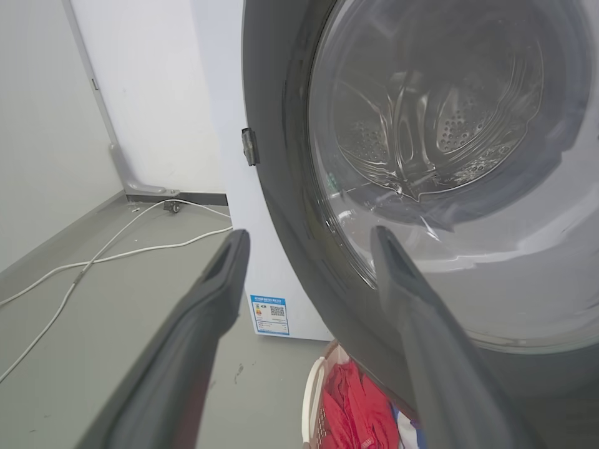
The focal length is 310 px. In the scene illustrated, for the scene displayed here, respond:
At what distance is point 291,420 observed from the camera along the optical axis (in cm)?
53.4

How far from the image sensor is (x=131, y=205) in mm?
1257

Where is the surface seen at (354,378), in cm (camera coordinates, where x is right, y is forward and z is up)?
(8.1, 45.2, -22.9)

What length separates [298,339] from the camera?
668mm

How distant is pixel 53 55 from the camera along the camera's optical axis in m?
0.905

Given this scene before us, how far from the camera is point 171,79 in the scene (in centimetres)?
99.0

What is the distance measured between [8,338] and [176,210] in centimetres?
60.3

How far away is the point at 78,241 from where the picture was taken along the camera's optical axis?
106.1cm

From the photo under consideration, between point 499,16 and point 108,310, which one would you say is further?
point 108,310

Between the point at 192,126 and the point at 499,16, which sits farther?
the point at 192,126

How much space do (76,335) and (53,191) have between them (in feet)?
1.543

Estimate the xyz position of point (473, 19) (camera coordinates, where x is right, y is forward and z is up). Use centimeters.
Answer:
(19.0, 30.9, 22.6)

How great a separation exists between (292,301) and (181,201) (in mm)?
831

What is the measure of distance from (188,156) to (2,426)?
852mm

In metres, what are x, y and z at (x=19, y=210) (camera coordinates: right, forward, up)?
(-0.765, 0.863, 0.039)

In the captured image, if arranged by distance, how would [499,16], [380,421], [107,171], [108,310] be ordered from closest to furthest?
[499,16] → [380,421] → [108,310] → [107,171]

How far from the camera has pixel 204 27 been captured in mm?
356

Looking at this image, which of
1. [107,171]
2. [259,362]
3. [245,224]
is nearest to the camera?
[245,224]

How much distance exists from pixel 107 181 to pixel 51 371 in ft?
2.263

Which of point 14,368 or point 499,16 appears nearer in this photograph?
point 499,16

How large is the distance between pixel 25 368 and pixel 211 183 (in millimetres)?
733

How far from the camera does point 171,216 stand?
1.181 meters

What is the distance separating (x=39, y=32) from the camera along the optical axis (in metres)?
0.855
